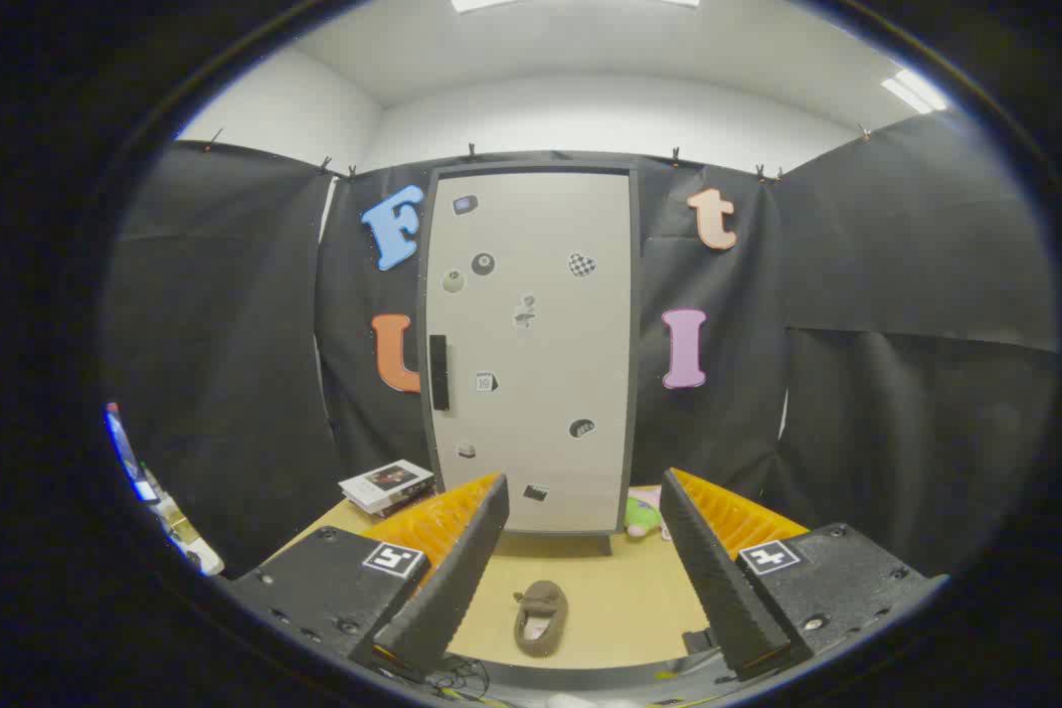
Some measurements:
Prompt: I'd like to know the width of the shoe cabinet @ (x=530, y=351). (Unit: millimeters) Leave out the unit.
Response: 375

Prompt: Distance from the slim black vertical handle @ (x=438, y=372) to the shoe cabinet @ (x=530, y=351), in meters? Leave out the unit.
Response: 0.167

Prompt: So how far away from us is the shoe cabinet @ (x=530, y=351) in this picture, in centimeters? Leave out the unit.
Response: 53.4

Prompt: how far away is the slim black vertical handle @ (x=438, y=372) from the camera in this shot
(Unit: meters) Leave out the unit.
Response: 0.526

